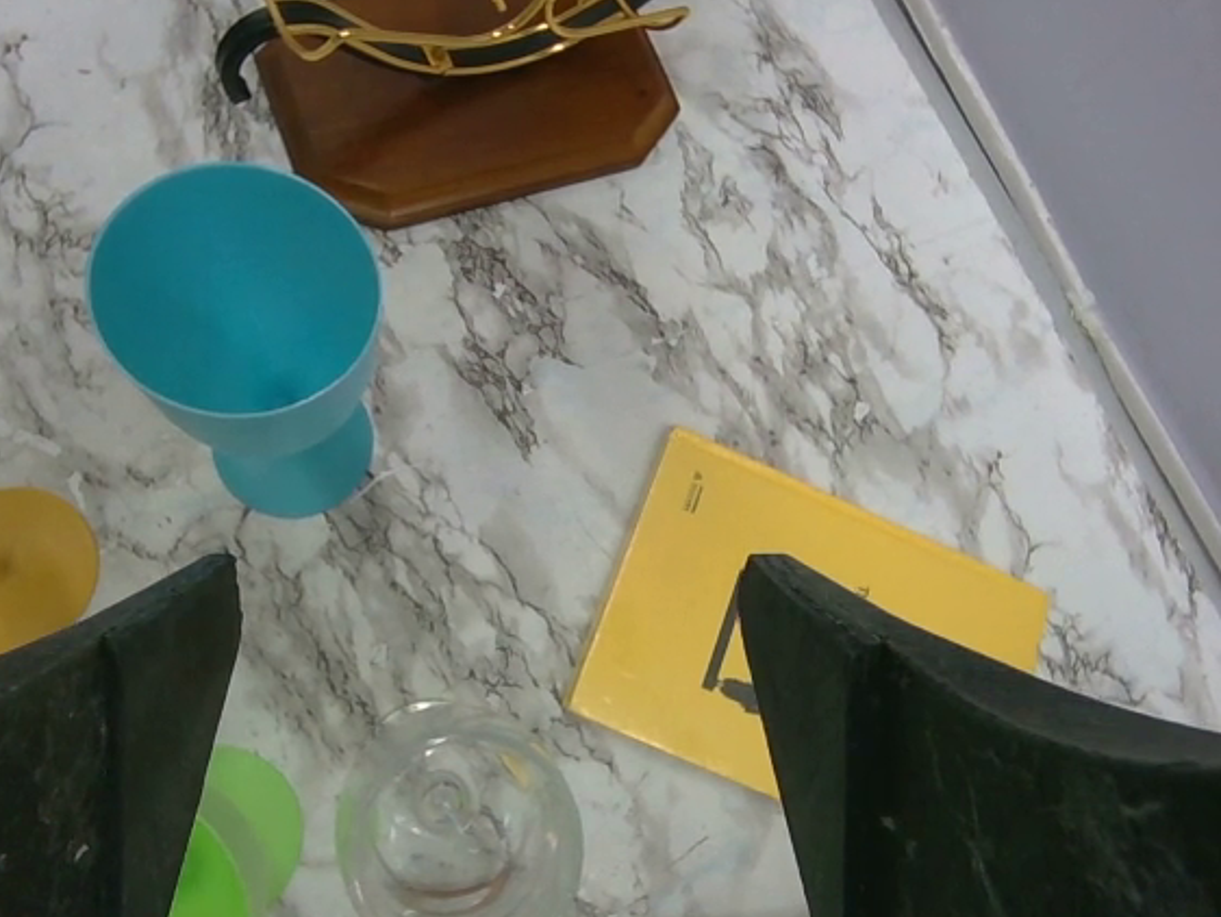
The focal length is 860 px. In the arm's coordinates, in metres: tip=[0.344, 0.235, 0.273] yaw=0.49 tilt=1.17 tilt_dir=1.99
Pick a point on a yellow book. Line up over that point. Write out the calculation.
Yellow book: at (663, 676)
Going straight down, the gripper lands at: (414, 658)
Error right in the image: about 0.113 m
Error up in the image: about -0.009 m
Image right, in the arm's axes = (cos(yaw), sin(yaw)) = (cos(0.49), sin(0.49)) = (0.882, 0.471)
Image up, in the arm's axes = (-sin(yaw), cos(yaw)) = (-0.471, 0.882)
Move = error right * image right + error up * image up = 0.113 * (0.882, 0.471) + (-0.009) * (-0.471, 0.882) = (0.104, 0.045) m
New position = tip + move = (0.344, 0.235) + (0.104, 0.045) = (0.448, 0.280) m
Distance to move = sqrt(0.104^2 + 0.045^2) = 0.113 m
Lined up to begin with (within 0.02 m)? 0.113 >= 0.02, so no
